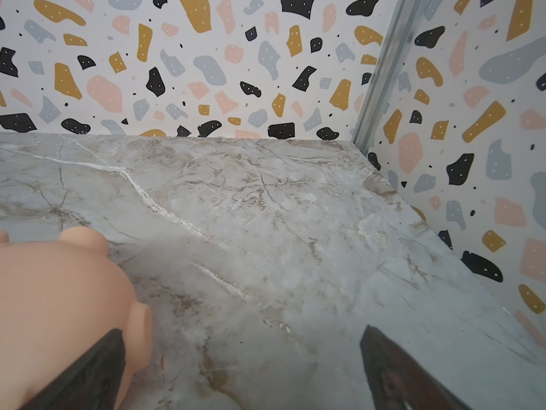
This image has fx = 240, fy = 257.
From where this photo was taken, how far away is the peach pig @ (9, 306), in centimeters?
8.5 cm
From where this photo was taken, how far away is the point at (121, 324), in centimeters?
11.2 cm
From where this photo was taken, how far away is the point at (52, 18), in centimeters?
32.6 cm
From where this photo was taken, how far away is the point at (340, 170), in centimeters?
41.7 cm
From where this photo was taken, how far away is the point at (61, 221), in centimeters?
24.3 cm
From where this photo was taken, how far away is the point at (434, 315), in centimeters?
23.7 cm
